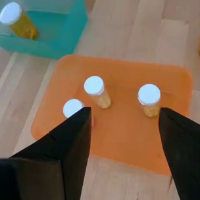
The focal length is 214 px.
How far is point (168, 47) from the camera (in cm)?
35.9
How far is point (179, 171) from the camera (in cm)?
8.4
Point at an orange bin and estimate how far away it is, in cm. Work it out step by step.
Position in the image: (120, 81)
Edges: (100, 156), (126, 61)
Span in pixels = √((126 - 100)² + (156 - 61)²) = 98 px
Physical span ≈ 14.1 cm
Depth = focal length × physical span / span in pixels = 214 × 14.1 / 98 = 30.8 cm
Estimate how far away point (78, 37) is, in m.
0.408
